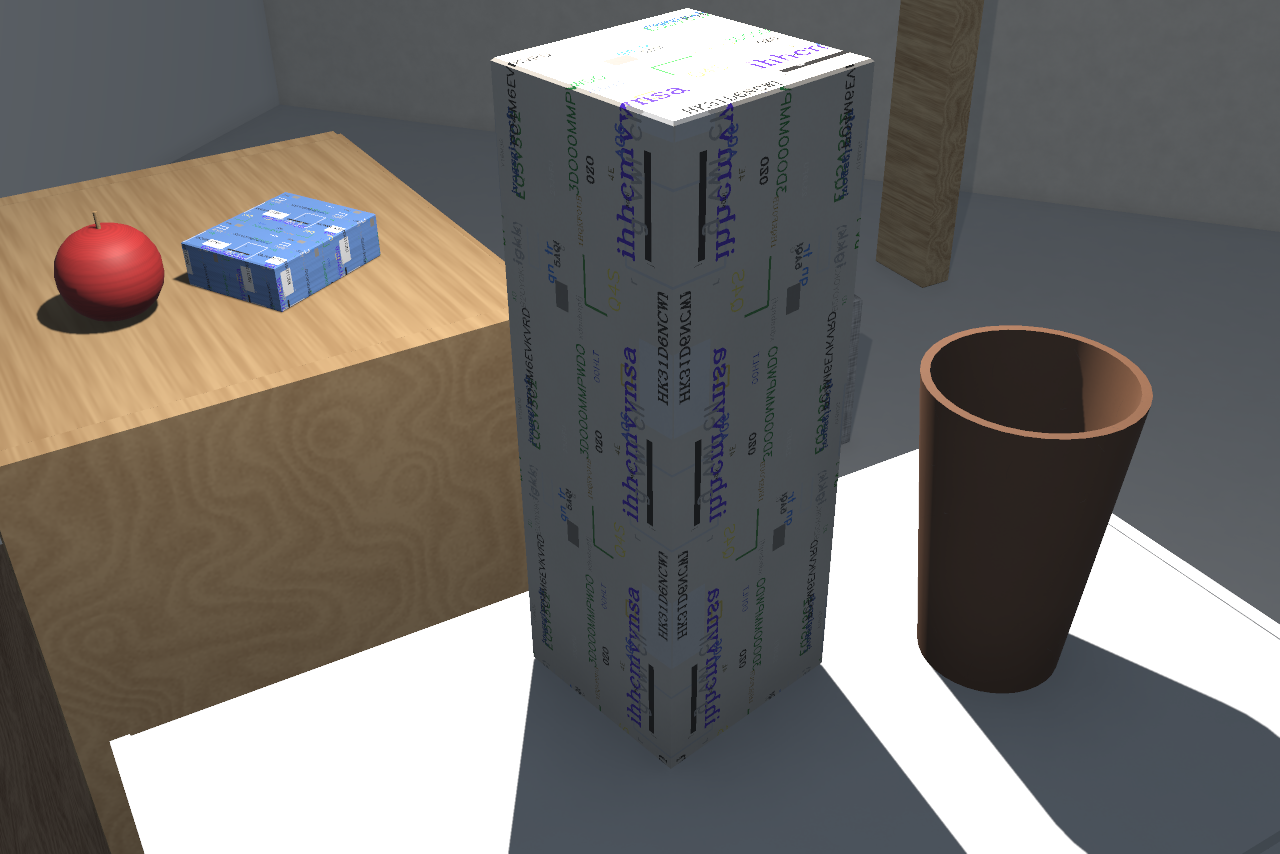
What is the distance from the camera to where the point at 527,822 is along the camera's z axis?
386mm

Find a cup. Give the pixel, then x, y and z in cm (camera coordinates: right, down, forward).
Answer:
(1016,494), at (11.0, 2.0, 37.8)

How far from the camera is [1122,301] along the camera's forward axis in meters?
3.542

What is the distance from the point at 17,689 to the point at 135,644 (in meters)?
0.730

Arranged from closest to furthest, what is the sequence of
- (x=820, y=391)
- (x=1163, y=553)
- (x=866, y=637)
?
(x=820, y=391), (x=866, y=637), (x=1163, y=553)

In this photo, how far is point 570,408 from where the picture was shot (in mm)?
369

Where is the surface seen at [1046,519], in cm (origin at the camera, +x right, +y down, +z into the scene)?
(12.0, 2.7, 38.2)

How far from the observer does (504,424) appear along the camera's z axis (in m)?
0.790

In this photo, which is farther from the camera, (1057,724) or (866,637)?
(866,637)

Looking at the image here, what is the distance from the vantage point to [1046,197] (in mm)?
4123

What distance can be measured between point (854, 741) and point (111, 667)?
0.474m

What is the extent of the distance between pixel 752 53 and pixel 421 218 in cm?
57.8

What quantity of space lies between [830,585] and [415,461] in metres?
0.354

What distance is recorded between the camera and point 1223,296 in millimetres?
3562

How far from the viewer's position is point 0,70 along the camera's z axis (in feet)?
12.312

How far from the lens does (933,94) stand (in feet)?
11.024

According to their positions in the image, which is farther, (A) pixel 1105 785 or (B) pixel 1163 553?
(B) pixel 1163 553

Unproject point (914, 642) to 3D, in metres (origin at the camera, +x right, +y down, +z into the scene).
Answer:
(0.096, 0.075, 0.451)
